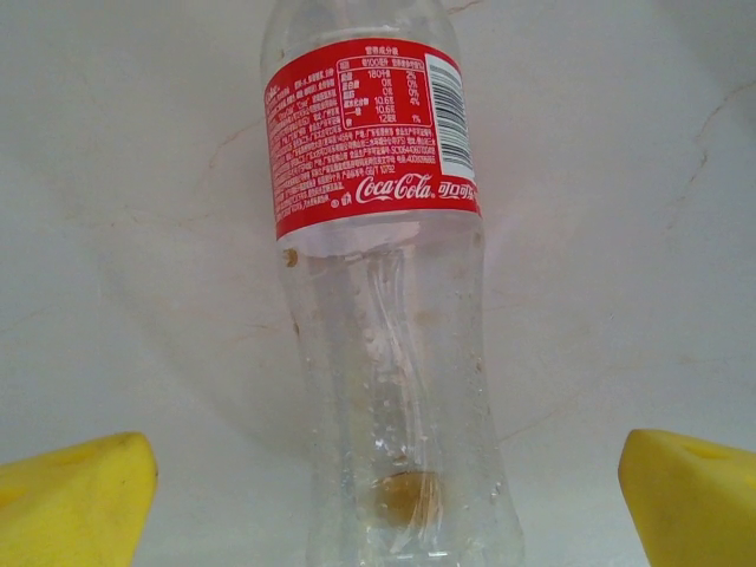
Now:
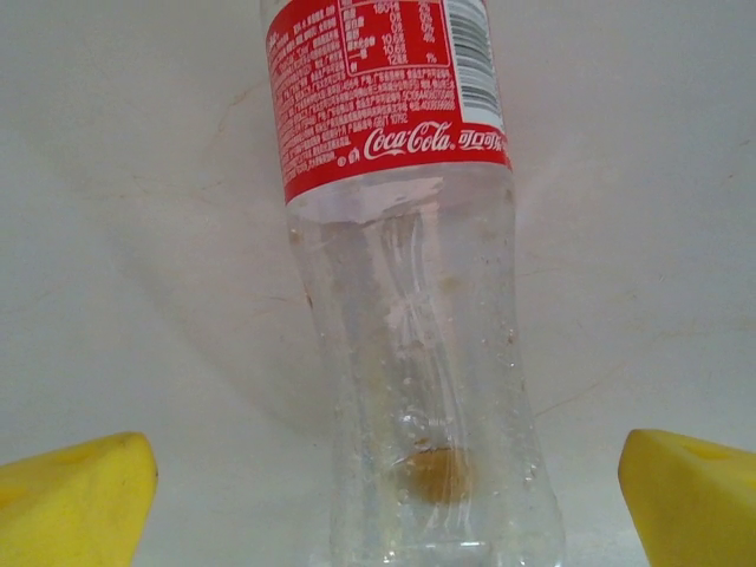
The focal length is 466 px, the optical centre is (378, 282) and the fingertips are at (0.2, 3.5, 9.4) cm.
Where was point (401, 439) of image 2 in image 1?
[380, 457]
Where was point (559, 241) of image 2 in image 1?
[521, 280]
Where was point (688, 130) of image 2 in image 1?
[633, 185]
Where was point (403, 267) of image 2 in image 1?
[387, 300]
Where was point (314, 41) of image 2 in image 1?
[314, 97]
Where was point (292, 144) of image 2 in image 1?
[288, 185]
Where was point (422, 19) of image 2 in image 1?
[409, 85]
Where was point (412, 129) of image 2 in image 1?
[399, 179]
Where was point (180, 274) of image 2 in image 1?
[166, 300]
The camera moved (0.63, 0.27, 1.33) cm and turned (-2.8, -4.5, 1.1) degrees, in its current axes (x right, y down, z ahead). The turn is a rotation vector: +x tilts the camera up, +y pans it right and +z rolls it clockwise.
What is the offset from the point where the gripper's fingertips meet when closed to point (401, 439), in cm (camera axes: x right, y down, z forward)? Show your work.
Same point in image 1: (380, 457)
Lens distortion: small, but the point shifts too little to triangulate reliably
Depth by eye ≈ 14.0 cm
Right of the camera = (x - centre x) · depth / focal length = (401 - 378) · 14.0 / 466 = 0.7 cm
Down from the camera = (y - centre y) · depth / focal length = (439 - 282) · 14.0 / 466 = 4.7 cm
Offset = (right, down, depth) - fingertips = (0.7, 4.7, 14.0) - (0.2, 3.5, 9.4) = (0.5, 1.2, 4.6) cm
Between the fingers? no
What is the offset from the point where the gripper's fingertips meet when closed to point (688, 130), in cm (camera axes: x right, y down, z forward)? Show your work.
Same point in image 1: (633, 185)
Lens distortion: small
Without the rotation = (633, 185) rotated by (2.8, 4.5, -1.1) degrees = (684, 150)
Disparity in y = 150 - 130 = 20 px
Pixels from centre = 150 - 282 = -132 px
Depth = (focal length · move down - pixels from centre · move ahead) / disparity = (466 · 0.27 - (-132) · 1.33) / 20 = (125.82 - (-175.56)) / 20 = 301.38 / 20 = 15.1 cm
Right of the camera ≈ 10.2 cm
Down from the camera ≈ -5.0 cm
Offset = (right, down, depth) - fingertips = (10.2, -5.0, 15.1) - (0.2, 3.5, 9.4) = (10.0, -8.5, 5.7) cm
Between the fingers? no
